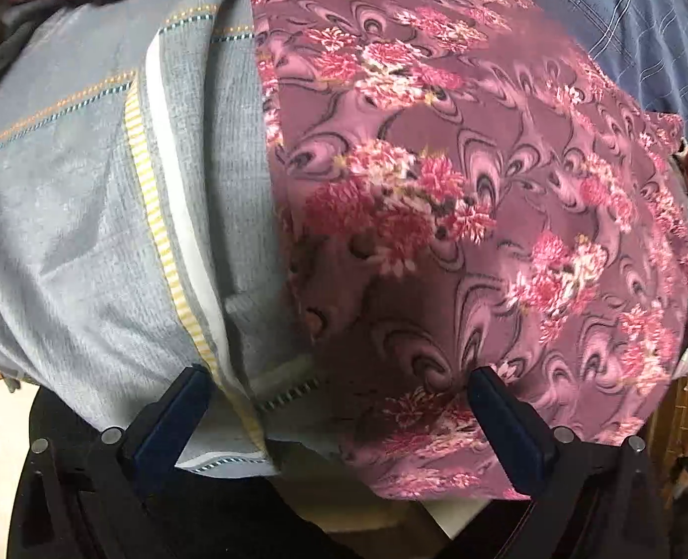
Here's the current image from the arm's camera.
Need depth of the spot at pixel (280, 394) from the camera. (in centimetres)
10.7 centimetres
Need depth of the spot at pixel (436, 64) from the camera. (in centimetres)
11.0 centimetres
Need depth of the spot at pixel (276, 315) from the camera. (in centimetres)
10.3 centimetres
